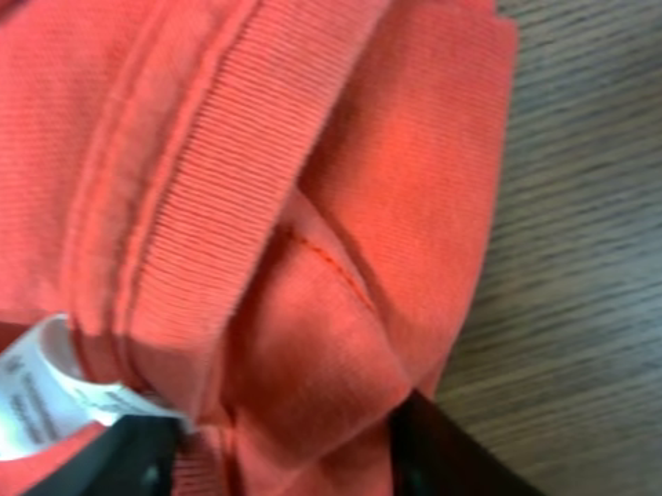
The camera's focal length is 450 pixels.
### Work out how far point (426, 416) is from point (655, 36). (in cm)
8.9 cm.

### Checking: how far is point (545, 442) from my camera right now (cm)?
11.5 cm.

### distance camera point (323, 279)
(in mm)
92 mm.

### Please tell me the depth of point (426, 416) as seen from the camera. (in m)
0.079 m.

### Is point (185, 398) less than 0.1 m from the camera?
Yes.

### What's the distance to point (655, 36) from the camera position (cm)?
9.7 cm.

